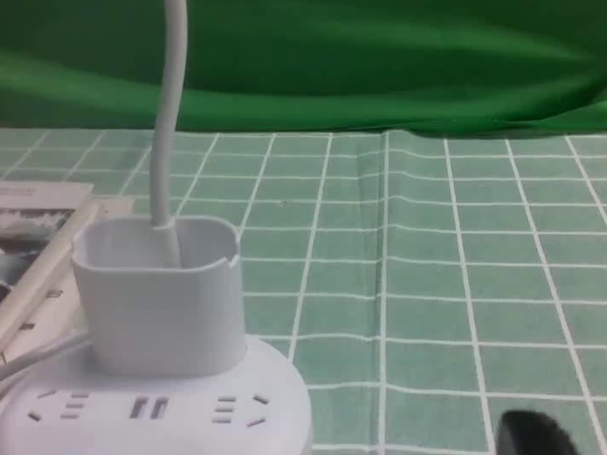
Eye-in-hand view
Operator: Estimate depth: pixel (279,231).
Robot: 50.7 cm.
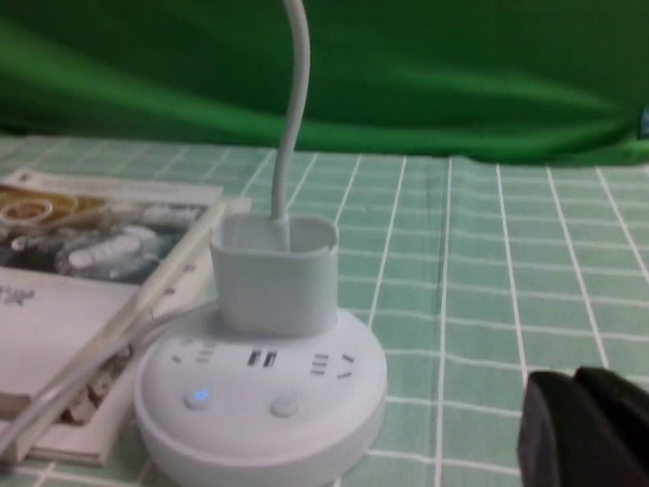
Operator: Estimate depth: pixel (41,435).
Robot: 32.3 cm.
